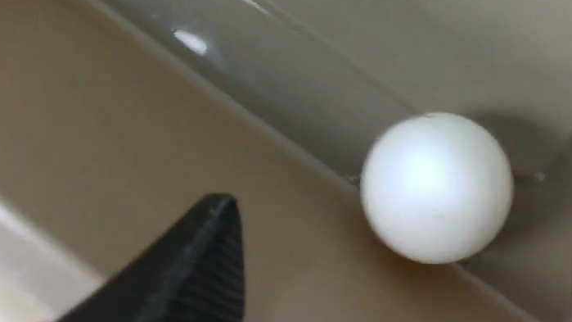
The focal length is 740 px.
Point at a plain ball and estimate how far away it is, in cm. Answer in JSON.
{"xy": [437, 170], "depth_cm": 19.5}
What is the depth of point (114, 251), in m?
0.152
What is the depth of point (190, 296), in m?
0.094
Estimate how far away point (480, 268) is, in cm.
22.5
